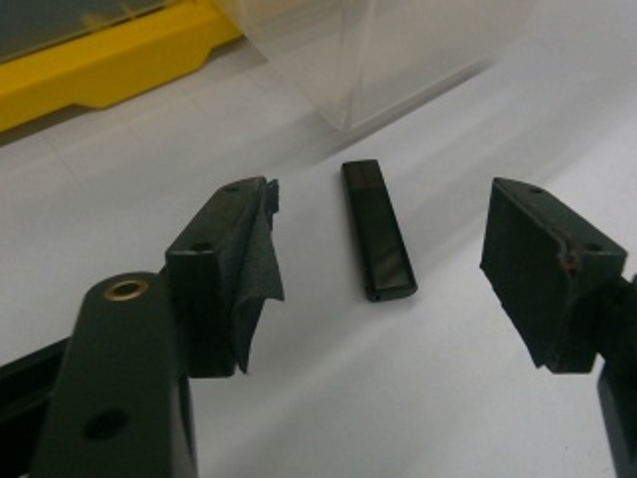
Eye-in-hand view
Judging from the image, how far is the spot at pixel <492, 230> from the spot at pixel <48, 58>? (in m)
0.177 metres
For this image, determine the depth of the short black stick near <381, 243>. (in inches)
6.1 inches
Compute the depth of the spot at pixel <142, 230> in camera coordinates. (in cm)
16.7 centimetres
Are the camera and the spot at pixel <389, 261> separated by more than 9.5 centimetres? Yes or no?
Yes
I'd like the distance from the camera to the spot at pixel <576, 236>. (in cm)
7.8 centimetres
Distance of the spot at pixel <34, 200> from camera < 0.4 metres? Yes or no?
Yes
